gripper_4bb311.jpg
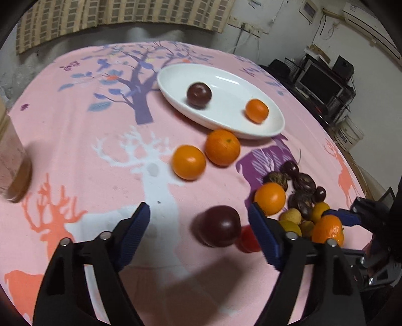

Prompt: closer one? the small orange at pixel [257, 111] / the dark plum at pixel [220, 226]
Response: Closer: the dark plum

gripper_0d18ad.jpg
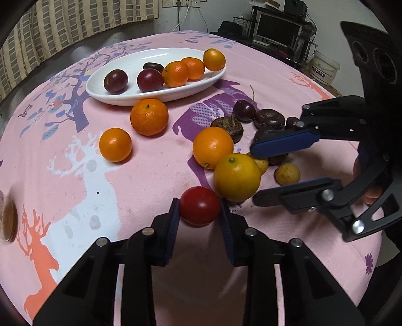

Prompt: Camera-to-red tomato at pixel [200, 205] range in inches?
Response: Maybe 4.1 inches.

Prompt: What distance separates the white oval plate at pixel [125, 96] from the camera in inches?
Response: Depth: 6.1 inches.

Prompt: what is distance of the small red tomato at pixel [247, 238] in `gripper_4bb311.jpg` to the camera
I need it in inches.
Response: 4.9 inches from the camera.

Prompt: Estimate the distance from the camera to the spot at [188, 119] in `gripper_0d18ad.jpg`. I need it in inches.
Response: It's roughly 7.3 inches from the lens.

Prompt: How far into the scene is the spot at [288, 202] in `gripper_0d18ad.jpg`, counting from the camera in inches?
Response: 3.1 inches or so.

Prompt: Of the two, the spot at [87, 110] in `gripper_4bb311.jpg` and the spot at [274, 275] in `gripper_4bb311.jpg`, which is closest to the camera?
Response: The spot at [274, 275] in `gripper_4bb311.jpg` is nearer.

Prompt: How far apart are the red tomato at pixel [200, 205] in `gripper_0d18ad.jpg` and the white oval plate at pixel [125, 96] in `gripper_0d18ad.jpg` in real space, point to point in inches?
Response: About 5.8 inches apart.

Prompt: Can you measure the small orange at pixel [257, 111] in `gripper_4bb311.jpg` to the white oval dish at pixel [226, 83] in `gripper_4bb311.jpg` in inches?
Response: 5.7 inches

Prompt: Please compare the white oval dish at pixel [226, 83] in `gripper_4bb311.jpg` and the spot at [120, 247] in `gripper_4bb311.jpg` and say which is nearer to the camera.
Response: The nearer one is the spot at [120, 247] in `gripper_4bb311.jpg`.

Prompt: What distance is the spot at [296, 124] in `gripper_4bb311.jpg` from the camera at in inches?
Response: Close to 13.4 inches.

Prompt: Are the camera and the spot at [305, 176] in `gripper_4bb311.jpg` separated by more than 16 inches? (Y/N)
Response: N.

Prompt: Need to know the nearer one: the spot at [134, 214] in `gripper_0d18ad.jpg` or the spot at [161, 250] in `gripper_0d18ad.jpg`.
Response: The spot at [161, 250] in `gripper_0d18ad.jpg` sits closer.

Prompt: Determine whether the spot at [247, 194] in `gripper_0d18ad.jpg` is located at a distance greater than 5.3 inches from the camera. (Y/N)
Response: N.

